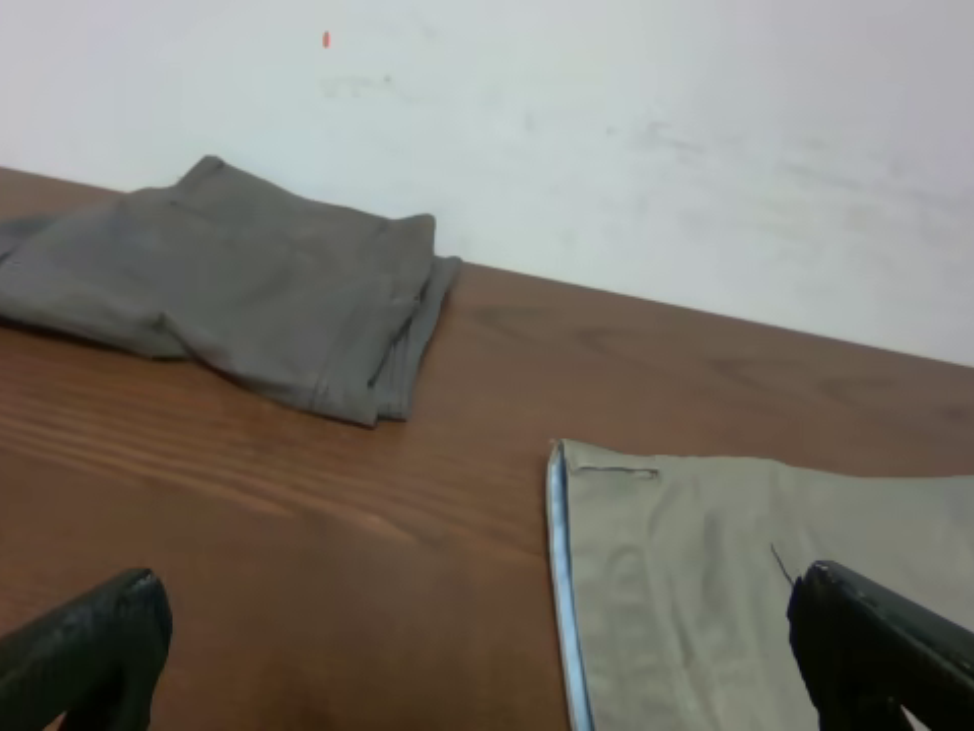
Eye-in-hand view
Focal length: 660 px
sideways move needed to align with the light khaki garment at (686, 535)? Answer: Right: 0.109m
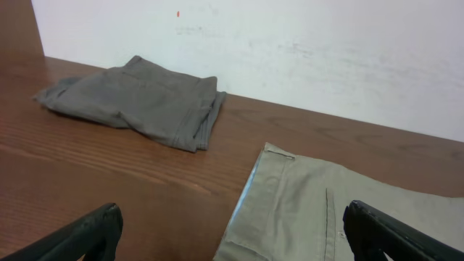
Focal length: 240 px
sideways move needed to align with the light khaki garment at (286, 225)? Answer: Right: 0.065m
